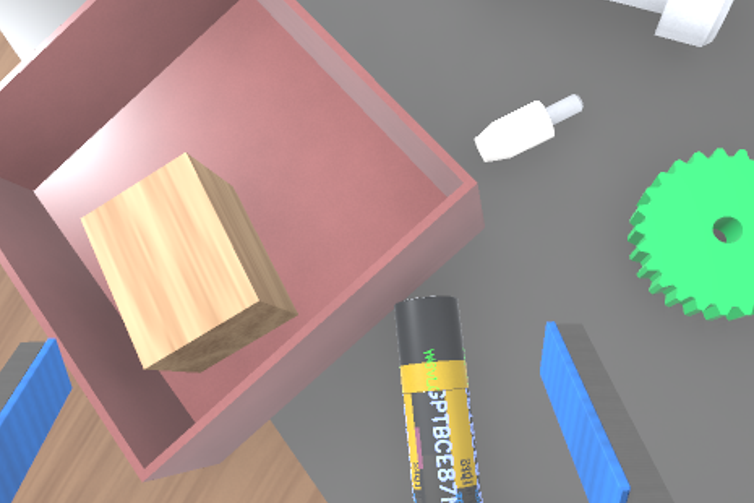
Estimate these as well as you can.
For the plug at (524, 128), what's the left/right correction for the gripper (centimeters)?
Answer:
5.8 cm to the right
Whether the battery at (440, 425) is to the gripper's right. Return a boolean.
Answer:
True
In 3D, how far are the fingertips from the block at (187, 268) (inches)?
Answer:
3.2 in
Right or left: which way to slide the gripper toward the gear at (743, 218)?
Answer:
Right
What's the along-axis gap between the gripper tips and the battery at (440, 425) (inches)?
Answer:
1.6 in
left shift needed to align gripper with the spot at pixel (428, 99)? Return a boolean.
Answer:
False
